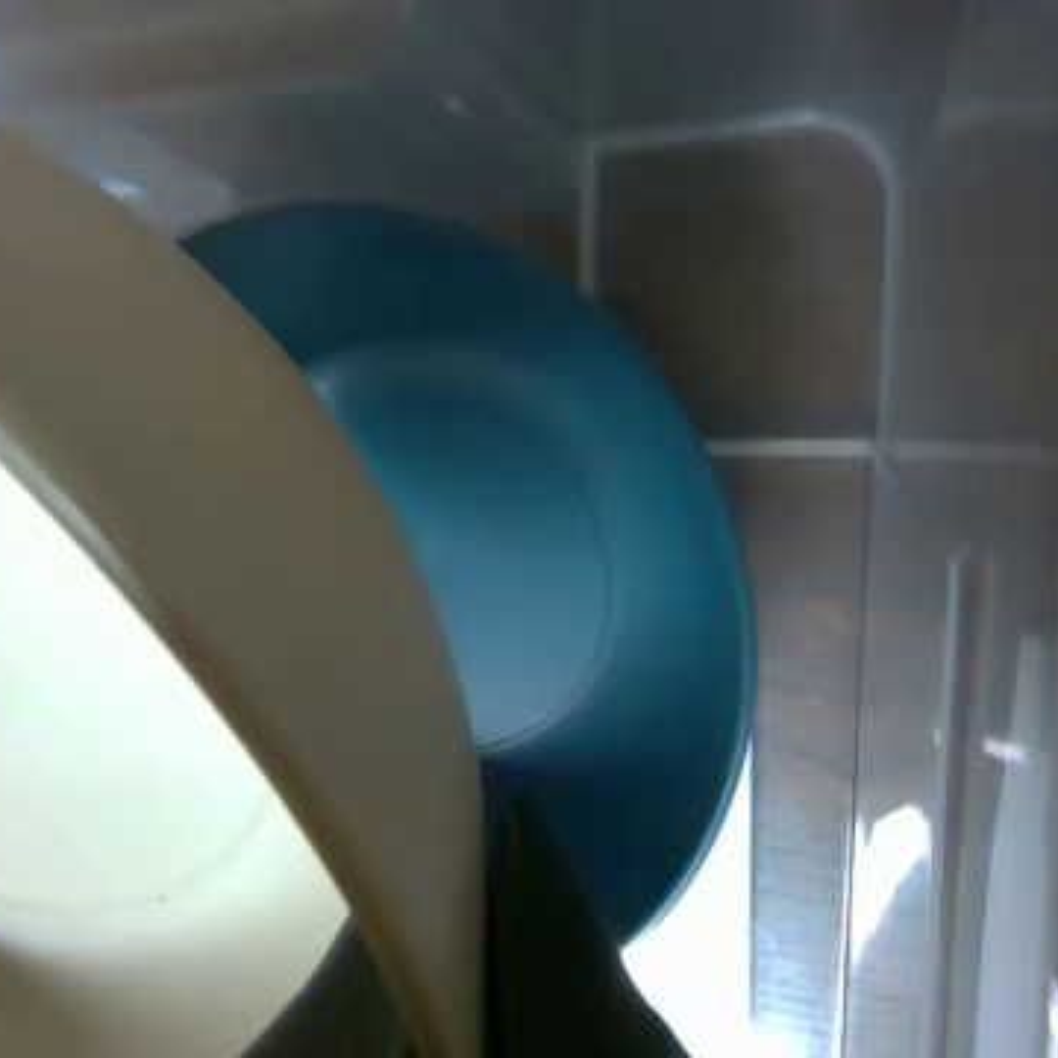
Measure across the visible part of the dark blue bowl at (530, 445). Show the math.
Real size ≈ 13.3 cm
Edges: (370, 207), (713, 837)
Apparent size = √((713 - 370)² + (837 - 207)²) = 717 px
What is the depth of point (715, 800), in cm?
17.3
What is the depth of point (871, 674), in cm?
22.4
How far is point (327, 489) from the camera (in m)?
0.080
